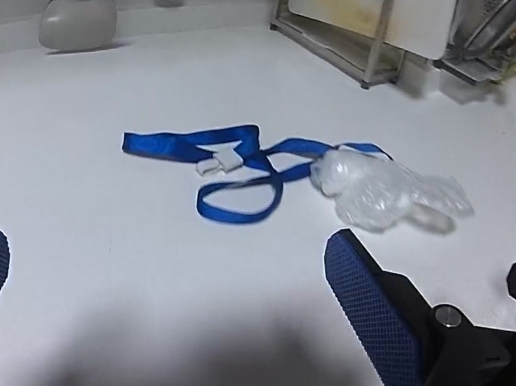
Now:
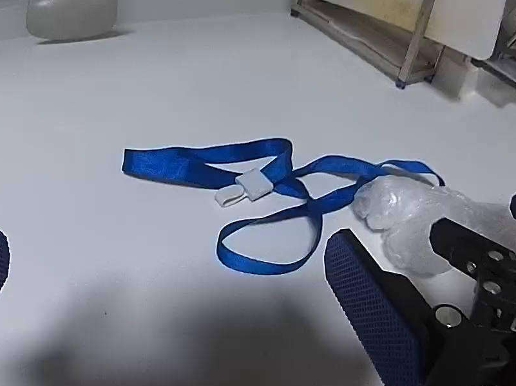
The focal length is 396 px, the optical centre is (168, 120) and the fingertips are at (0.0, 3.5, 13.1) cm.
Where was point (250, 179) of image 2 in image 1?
[225, 155]
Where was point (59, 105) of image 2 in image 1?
[68, 103]
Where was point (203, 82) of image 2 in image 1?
[189, 84]
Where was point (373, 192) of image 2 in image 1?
[324, 162]
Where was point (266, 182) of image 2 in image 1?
[237, 157]
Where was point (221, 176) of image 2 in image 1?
[201, 153]
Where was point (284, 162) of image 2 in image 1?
[252, 142]
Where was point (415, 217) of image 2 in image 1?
[360, 181]
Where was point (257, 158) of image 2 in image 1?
[231, 141]
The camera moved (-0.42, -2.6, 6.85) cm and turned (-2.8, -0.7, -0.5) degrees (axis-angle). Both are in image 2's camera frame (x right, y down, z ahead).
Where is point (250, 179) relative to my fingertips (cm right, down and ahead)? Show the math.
Match in image 1: (225, 155)
Lens distortion: small
With the camera's turn undone = (225, 155) rotated by (2.8, 0.7, 0.5) degrees = (230, 136)
Disparity in y = 136 - 179 = -43 px
Pixels from centre = 136 - 120 = 16 px
Depth = (focal length · move down - pixels from centre · move ahead) / disparity = (396 · (-2.6) - 16 · 6.85) / (-43) = (-1029.6 - 109.6) / (-43) = -1139.2 / (-43) = 26.5 cm
Right of the camera ≈ 5.7 cm
Down from the camera ≈ 4.1 cm
From the fingertips = (right, down, depth) - fingertips = (5.7, 4.1, 26.5) - (0.0, 3.5, 13.1) = (5.7, 0.6, 13.4) cm
Would the fingertips close on that exact spot? no
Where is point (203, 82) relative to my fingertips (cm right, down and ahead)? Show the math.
Match in image 1: (189, 84)
Lens distortion: small
With the camera's turn undone = (189, 84) rotated by (2.8, 0.7, 0.5) degrees = (194, 65)
Disparity in y = 65 - 82 = -17 px
Pixels from centre = 65 - 120 = -55 px
Depth = (focal length · move down - pixels from centre · move ahead) / disparity = (396 · (-2.6) - (-55) · 6.85) / (-17) = (-1029.6 - (-376.75)) / (-17) = -652.85 / (-17) = 38.4 cm
Right of the camera ≈ 3.5 cm
Down from the camera ≈ -3.8 cm
From the fingertips = (right, down, depth) - fingertips = (3.5, -3.8, 38.4) - (0.0, 3.5, 13.1) = (3.5, -7.3, 25.3) cm
Would the fingertips close on that exact spot? no
